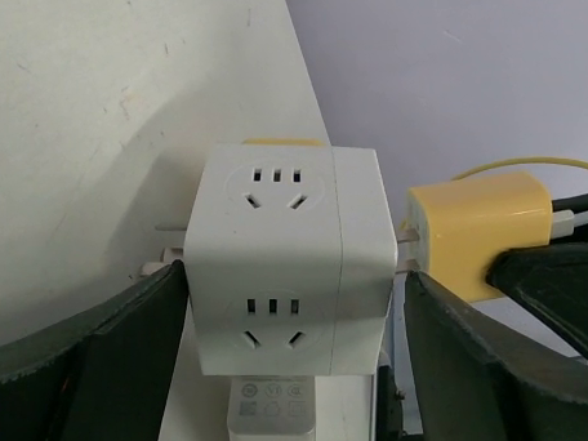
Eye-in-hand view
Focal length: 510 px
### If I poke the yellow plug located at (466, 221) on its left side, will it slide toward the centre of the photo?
No.

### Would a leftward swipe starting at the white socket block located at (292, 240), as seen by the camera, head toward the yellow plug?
No.

